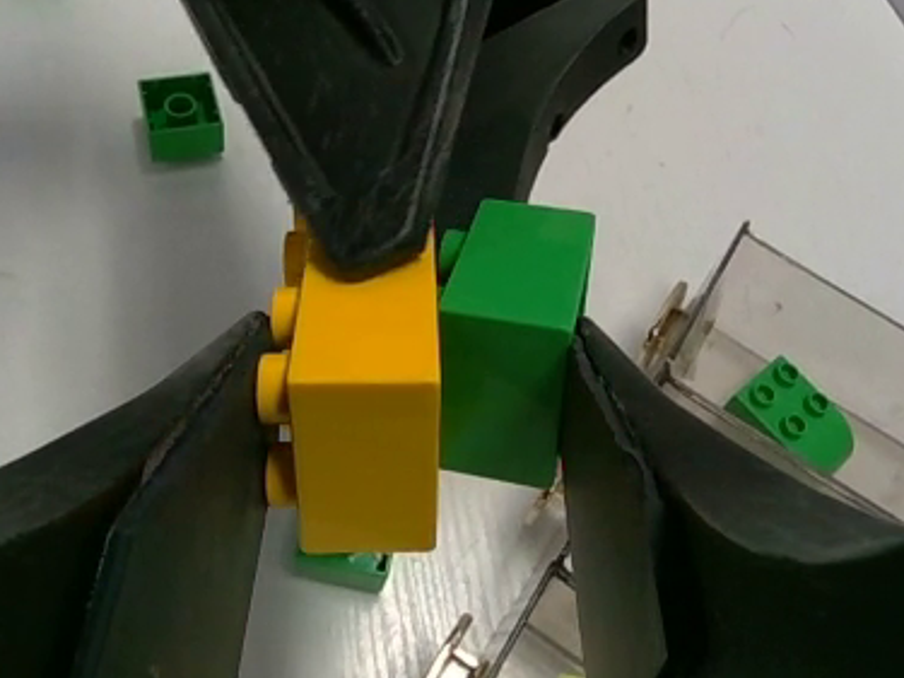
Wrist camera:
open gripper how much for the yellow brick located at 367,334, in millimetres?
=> about 18 mm
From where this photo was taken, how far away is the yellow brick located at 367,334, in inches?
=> about 4.8 in
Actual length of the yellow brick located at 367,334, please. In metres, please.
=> about 0.038 m
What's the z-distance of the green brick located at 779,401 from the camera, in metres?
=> about 0.373 m
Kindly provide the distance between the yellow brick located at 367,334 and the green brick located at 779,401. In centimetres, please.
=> about 29.1 cm
